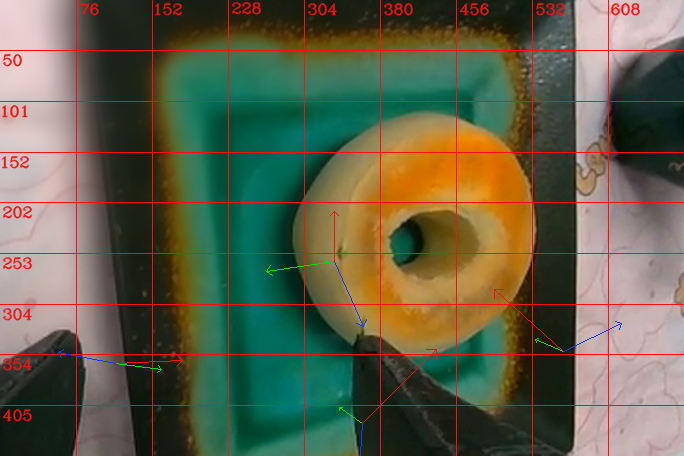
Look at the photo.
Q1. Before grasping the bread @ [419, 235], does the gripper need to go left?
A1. Nope.

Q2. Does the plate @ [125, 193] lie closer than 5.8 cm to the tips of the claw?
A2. Nope.

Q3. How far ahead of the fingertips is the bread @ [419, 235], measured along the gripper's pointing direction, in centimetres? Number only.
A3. 10.2

